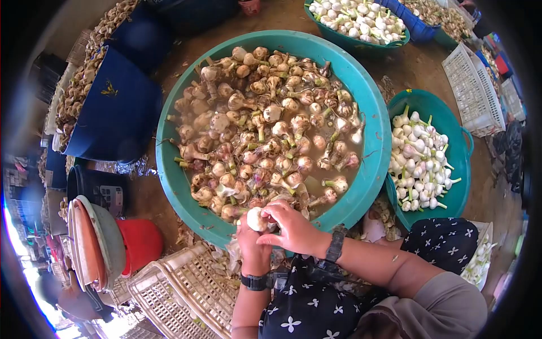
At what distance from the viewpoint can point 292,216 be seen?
11.72 inches

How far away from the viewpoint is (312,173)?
50.9 centimetres

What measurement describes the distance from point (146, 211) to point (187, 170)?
0.476m

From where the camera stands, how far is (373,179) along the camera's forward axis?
0.399m

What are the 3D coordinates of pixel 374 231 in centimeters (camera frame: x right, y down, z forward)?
(36.5, 20.8, 49.1)

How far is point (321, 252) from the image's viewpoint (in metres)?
0.283

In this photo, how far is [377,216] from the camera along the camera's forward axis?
516mm

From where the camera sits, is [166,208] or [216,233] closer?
[216,233]

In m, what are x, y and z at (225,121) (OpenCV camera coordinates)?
(-0.131, -0.152, 0.504)

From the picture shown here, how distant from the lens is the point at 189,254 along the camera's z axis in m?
0.535

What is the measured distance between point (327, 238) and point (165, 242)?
786 mm

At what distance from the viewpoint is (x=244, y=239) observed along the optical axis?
337 mm

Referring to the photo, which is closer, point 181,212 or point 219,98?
point 181,212

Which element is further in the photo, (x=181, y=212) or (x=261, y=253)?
(x=181, y=212)

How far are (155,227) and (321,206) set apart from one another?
29.64 inches

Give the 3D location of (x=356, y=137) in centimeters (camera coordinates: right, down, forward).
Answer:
(28.3, -11.1, 49.8)

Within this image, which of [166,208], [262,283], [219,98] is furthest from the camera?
[166,208]

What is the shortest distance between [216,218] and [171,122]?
38.0 centimetres

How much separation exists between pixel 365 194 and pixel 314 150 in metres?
0.202

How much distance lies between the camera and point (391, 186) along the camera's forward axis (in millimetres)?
380

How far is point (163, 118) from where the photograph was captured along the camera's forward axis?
51.4cm

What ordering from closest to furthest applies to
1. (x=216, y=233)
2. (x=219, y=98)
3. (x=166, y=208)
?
(x=216, y=233) → (x=219, y=98) → (x=166, y=208)

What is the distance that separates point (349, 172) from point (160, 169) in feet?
2.000
